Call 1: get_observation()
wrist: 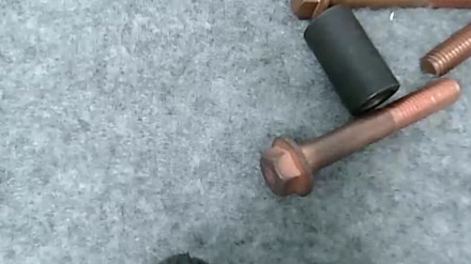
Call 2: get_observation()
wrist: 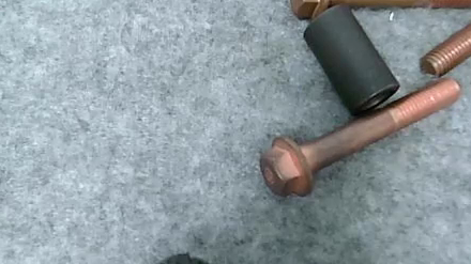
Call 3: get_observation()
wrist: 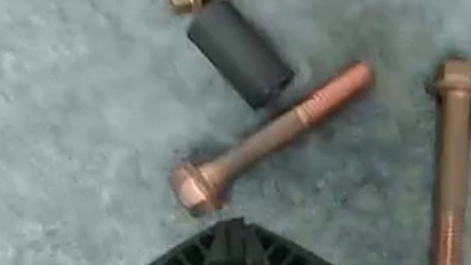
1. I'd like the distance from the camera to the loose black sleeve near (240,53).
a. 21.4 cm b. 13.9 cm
a. 21.4 cm
